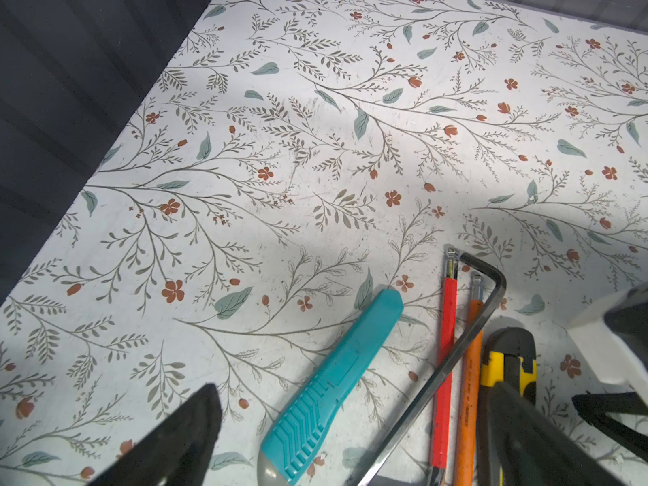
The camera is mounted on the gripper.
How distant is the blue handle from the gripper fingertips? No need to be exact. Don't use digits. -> Thirteen centimetres
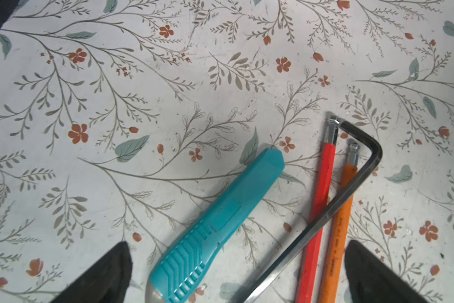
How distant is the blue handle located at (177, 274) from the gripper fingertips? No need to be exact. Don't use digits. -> Ten centimetres
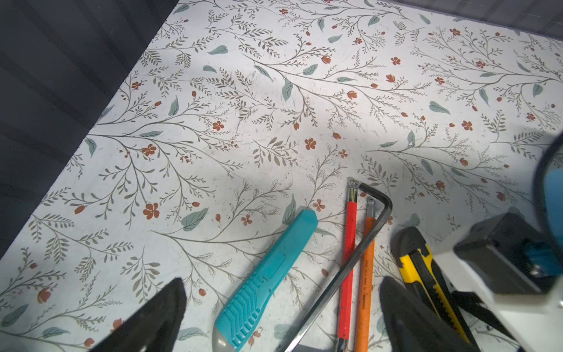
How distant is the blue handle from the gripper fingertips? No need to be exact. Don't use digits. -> Thirteen centimetres
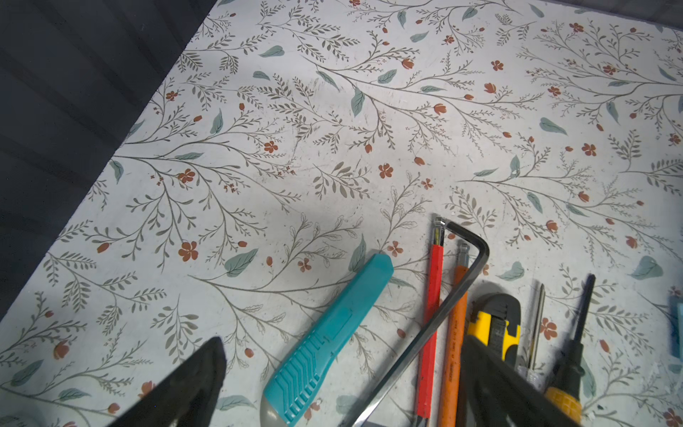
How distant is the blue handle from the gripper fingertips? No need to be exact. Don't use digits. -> Twelve centimetres
